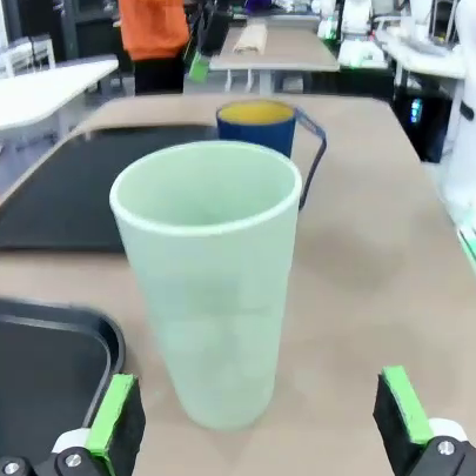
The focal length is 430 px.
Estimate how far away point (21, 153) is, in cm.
302.4
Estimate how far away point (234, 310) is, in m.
0.186
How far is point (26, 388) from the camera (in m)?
0.274
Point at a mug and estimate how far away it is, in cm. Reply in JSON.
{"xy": [274, 131], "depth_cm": 37.0}
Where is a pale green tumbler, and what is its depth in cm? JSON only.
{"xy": [206, 210], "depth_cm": 24.2}
